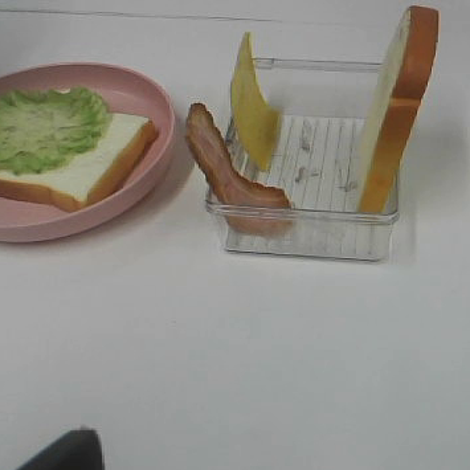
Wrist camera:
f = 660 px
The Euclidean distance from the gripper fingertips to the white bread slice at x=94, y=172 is 0.439m.
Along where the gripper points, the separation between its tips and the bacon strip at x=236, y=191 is 0.355m.
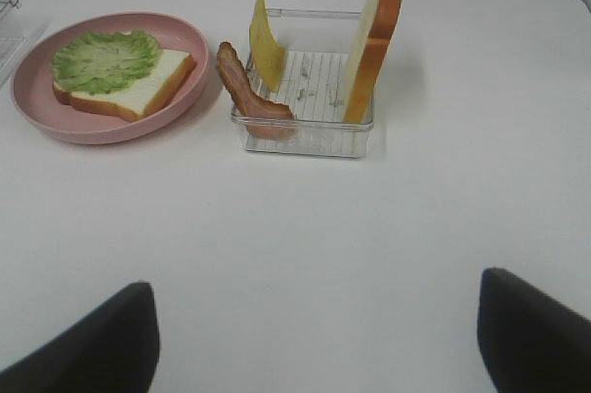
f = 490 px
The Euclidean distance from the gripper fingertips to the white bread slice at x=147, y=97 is 0.434m.
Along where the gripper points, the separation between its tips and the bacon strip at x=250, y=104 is 0.355m.
